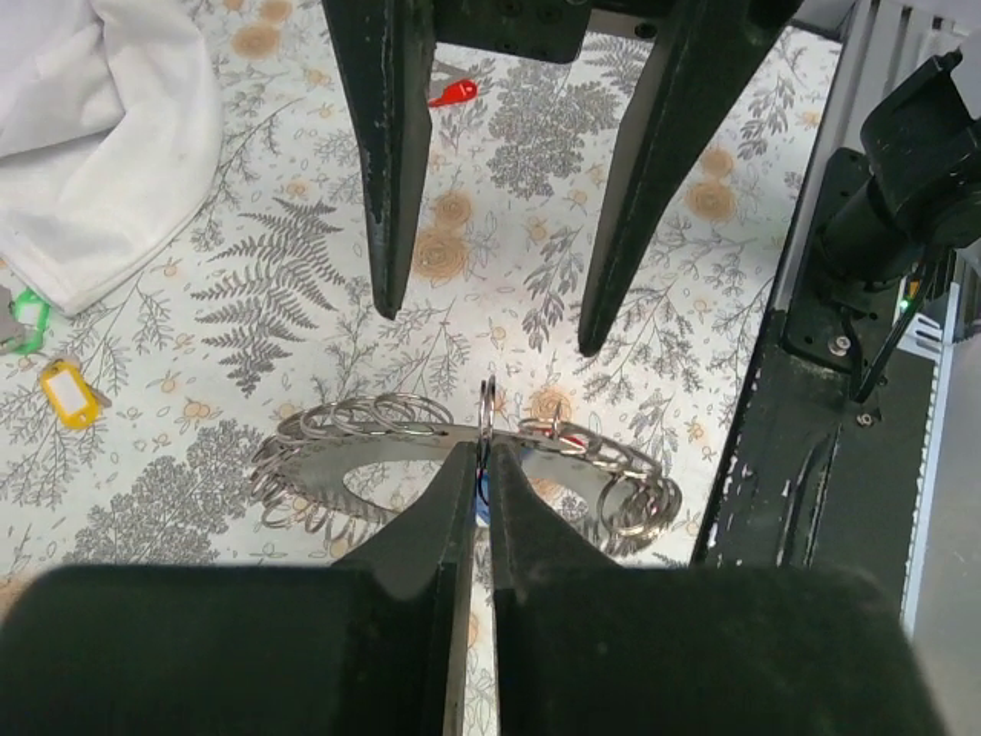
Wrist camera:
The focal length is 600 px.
[INFO] the yellow tag physical width (centimetres): 2.3
[INFO] distance camera to the yellow tag (centimetres): 37.6
